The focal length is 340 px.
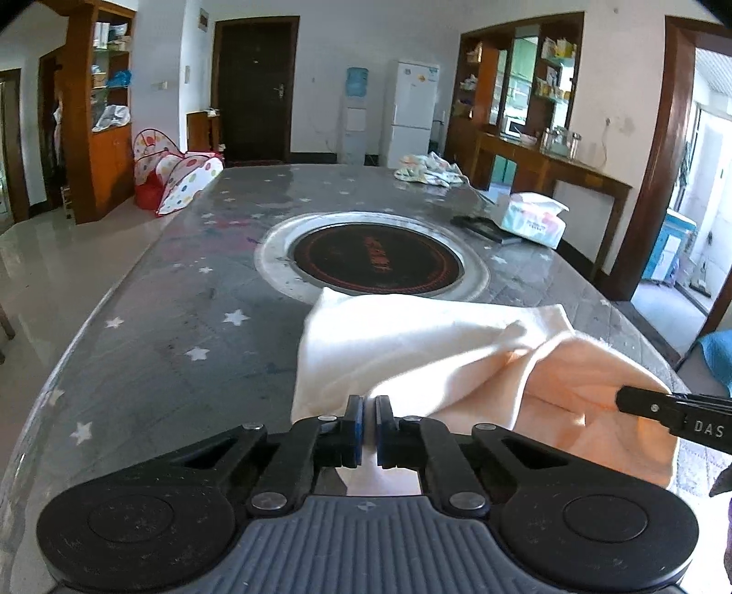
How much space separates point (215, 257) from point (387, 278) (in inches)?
8.75

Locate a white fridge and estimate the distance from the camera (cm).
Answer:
(412, 114), 334.1 cm

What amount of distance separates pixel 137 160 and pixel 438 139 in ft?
11.509

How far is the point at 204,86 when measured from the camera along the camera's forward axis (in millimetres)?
2927

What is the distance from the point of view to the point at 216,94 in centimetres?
316.8

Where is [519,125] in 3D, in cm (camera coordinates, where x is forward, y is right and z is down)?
(321.2, 174.8, -228.5)

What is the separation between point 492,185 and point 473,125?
2.671 ft

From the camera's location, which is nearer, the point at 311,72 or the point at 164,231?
the point at 164,231

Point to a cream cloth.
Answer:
(412, 339)

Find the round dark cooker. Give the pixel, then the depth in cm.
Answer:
[377,263], 43.3 cm

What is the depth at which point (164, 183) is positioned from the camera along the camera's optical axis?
2.391 m

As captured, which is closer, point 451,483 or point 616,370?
point 451,483

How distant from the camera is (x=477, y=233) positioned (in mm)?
556

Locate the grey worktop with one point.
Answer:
(183, 329)

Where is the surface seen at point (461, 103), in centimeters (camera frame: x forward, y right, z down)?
(351.8, 115.7, -274.4)

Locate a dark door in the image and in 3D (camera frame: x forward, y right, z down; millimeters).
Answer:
(253, 89), at (3288, -1423, -2855)

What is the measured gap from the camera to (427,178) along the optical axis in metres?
0.808

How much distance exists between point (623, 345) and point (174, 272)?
564 millimetres

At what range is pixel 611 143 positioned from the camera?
1.570m

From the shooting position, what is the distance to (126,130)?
2323mm

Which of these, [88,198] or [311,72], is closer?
[88,198]

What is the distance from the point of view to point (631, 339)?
0.349 meters
